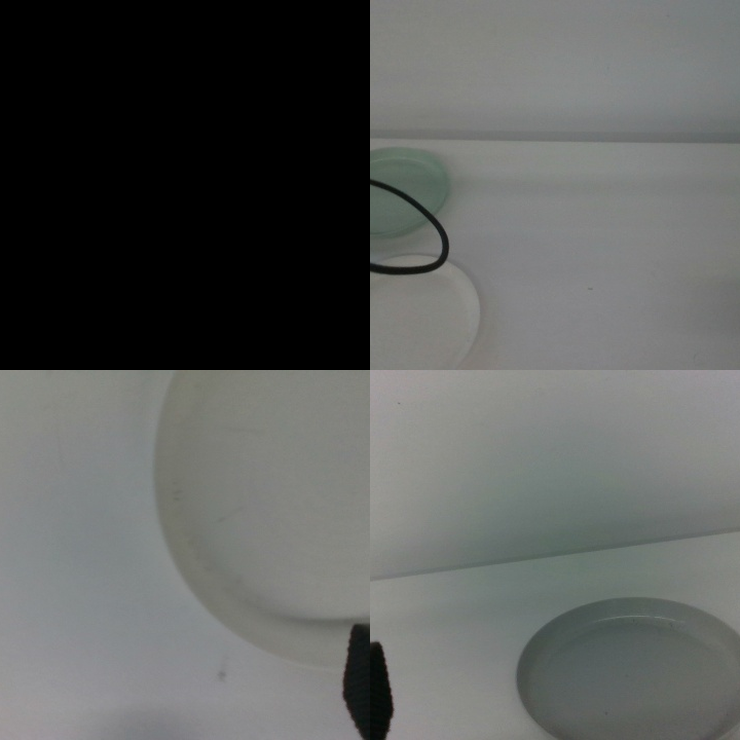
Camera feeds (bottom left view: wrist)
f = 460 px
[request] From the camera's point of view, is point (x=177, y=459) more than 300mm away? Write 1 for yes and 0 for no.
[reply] 0
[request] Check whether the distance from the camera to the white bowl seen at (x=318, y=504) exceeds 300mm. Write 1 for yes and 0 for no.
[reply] 0
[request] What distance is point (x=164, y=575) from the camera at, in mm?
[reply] 229mm
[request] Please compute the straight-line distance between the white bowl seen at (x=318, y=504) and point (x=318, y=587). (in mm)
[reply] 41mm
